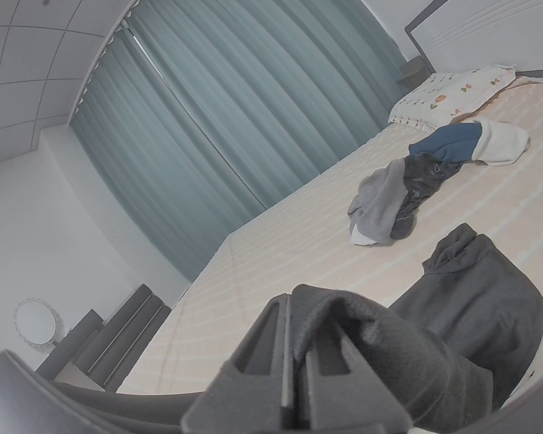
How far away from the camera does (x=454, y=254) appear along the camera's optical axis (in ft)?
0.76

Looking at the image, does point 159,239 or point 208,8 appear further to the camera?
point 159,239

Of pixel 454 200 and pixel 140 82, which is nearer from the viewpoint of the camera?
pixel 454 200

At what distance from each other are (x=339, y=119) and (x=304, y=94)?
33.8 centimetres

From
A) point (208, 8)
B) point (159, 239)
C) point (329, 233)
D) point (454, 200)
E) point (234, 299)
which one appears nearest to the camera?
point (454, 200)

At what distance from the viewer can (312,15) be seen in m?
1.09

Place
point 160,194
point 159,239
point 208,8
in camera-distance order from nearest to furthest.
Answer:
point 208,8
point 160,194
point 159,239

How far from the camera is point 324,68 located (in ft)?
4.16

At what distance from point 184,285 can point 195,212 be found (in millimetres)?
1153

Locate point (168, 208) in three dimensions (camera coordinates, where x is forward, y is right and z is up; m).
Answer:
(2.225, -1.163, 0.068)

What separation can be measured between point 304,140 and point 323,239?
113.5cm

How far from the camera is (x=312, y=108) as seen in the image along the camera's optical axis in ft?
4.69

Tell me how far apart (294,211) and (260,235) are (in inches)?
9.53

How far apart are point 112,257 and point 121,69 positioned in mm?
2123

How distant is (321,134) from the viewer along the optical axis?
4.955 ft

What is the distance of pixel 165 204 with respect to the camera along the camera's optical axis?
220.8 cm

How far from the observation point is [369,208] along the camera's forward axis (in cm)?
42.8

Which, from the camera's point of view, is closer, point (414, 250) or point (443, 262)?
point (443, 262)

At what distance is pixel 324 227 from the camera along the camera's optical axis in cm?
71.6

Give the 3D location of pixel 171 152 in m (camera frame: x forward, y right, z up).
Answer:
(1.881, -0.993, 0.609)

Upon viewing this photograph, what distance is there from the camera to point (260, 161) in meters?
1.73

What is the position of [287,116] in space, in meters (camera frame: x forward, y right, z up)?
(1.500, 0.117, 0.784)

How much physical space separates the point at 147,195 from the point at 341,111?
2.21 meters
